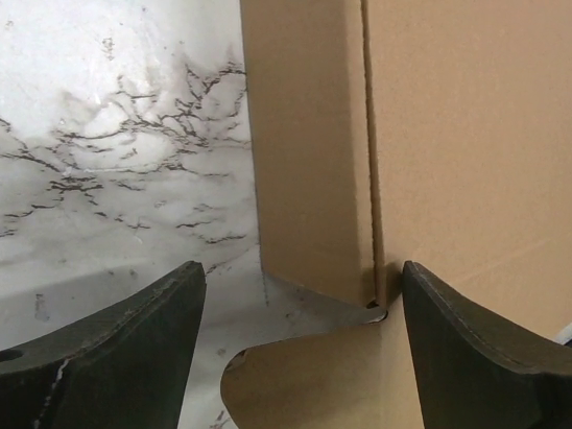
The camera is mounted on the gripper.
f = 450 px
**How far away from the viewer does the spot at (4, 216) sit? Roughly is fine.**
6 in.

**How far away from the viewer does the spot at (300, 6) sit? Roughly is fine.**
6 in.

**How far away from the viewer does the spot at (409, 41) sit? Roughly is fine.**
6 in.

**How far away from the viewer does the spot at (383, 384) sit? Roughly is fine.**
6 in.

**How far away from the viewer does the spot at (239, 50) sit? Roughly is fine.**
7 in.

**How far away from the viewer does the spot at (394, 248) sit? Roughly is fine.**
6 in.

